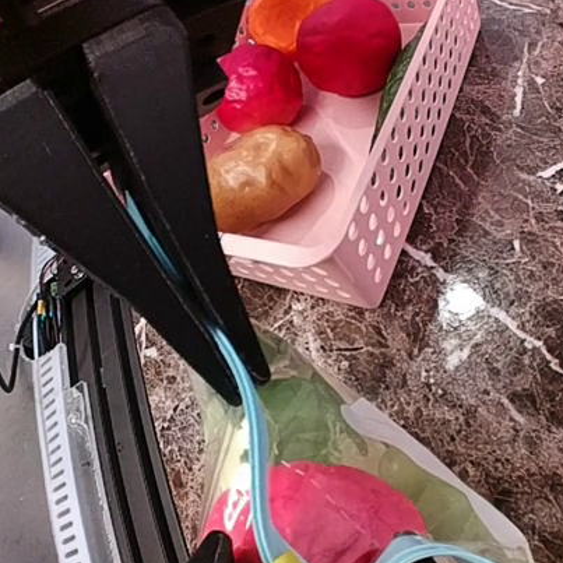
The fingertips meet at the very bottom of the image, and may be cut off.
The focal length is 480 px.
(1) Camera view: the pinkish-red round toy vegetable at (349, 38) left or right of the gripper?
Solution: Right, as far as I can tell.
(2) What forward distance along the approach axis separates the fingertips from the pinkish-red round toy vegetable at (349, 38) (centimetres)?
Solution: Something like 28.7 cm.
